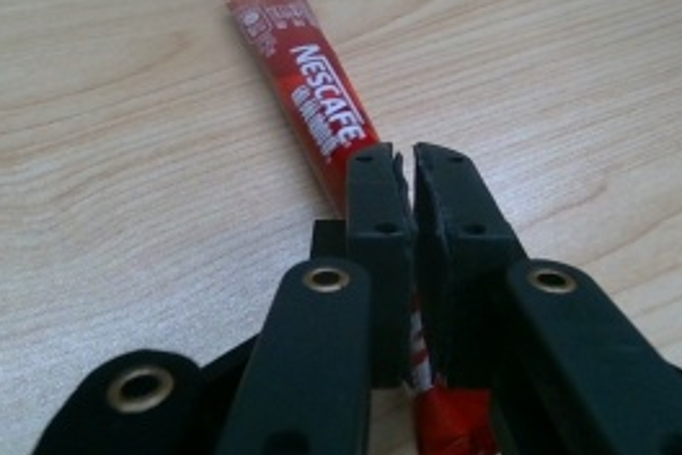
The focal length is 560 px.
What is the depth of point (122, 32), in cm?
16.8
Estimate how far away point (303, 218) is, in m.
0.138
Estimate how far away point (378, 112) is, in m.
0.162
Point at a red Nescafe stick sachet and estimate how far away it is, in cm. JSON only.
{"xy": [311, 102], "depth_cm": 13.5}
